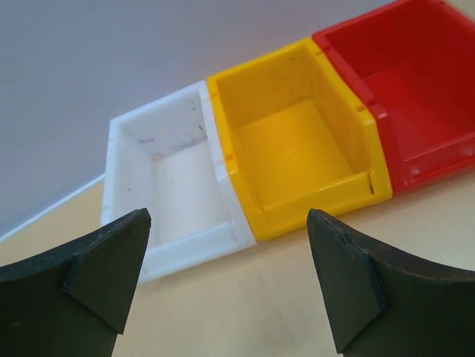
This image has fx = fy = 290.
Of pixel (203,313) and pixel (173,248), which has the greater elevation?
Pixel (173,248)
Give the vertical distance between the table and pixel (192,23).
Around 11.6 cm
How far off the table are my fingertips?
Around 13.7 cm
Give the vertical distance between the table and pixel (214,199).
Around 0.0 cm
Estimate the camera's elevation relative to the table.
Around 26.2 cm
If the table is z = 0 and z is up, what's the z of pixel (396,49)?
Around 2.9 cm
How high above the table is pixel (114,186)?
Around 7.6 cm
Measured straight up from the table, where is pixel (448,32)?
Around 6.2 cm
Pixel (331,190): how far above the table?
Around 4.6 cm
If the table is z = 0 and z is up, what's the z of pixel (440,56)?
Around 4.1 cm
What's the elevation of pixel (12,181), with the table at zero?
Around 6.3 cm
